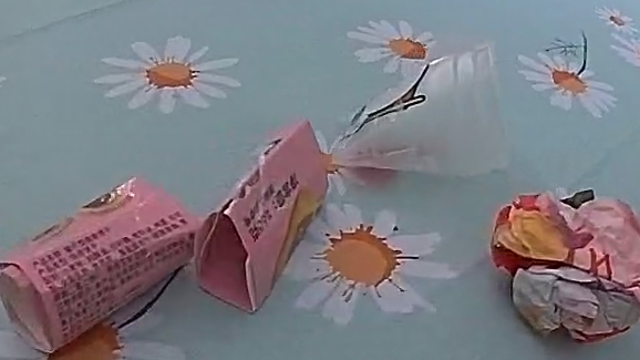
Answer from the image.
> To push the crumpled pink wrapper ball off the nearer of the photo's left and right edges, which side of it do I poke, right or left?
Left
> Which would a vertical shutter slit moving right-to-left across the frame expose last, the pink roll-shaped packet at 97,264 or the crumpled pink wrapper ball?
The pink roll-shaped packet
